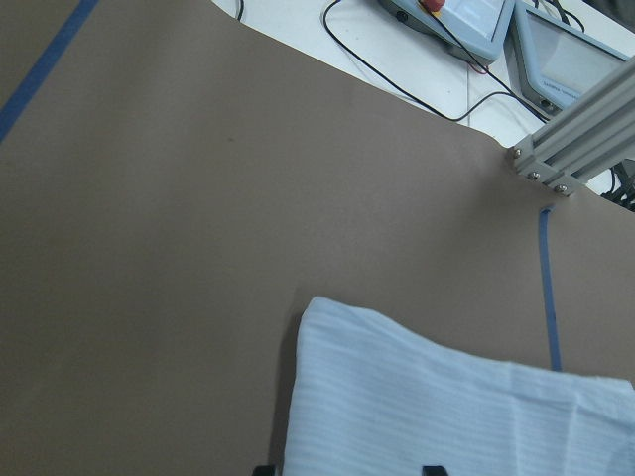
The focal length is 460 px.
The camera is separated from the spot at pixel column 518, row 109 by 68 cm.
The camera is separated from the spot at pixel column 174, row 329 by 25 cm.
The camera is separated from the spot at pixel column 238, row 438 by 24 cm.
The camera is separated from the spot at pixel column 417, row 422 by 28 cm.
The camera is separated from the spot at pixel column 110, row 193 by 26 cm.
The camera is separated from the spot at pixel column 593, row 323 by 38 cm.
